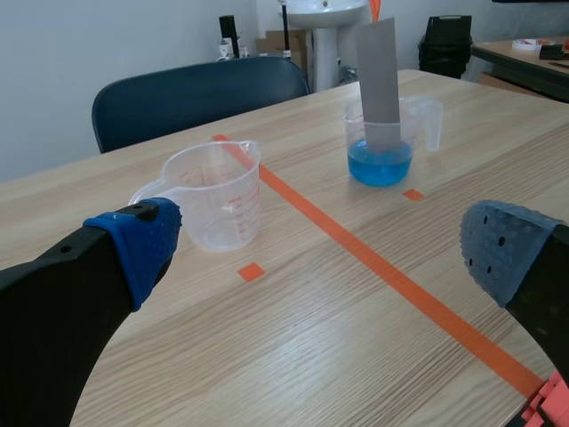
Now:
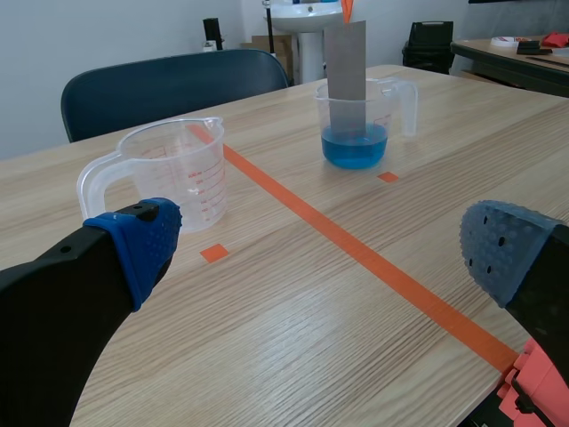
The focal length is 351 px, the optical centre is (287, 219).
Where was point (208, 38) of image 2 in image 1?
[224, 36]
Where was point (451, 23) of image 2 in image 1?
[469, 17]
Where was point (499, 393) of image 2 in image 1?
[523, 416]
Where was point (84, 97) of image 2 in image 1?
[113, 107]
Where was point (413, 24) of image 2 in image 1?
[430, 19]
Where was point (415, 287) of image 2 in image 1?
[443, 311]
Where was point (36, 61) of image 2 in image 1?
[58, 62]
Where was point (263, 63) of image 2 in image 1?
[284, 70]
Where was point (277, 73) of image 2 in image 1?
[298, 80]
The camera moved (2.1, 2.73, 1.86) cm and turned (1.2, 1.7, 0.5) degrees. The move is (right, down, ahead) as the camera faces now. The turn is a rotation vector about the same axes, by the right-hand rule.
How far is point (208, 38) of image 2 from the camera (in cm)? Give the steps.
Same point in image 1: (224, 36)
Lens distortion: small
Corrected for the turn = (224, 36) rotated by (-1.2, -1.7, -0.5) degrees = (212, 45)
Shift in y = 45 - 38 = 7 px, too small to triangulate
Depth ≈ 184.2 cm
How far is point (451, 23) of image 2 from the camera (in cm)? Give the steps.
Same point in image 1: (469, 17)
Lens distortion: small
Corrected for the turn = (469, 17) rotated by (-1.2, -1.7, -0.5) degrees = (452, 28)
Shift in y = 28 - 23 = 5 px, too small to triangulate
Depth ≈ 224.8 cm
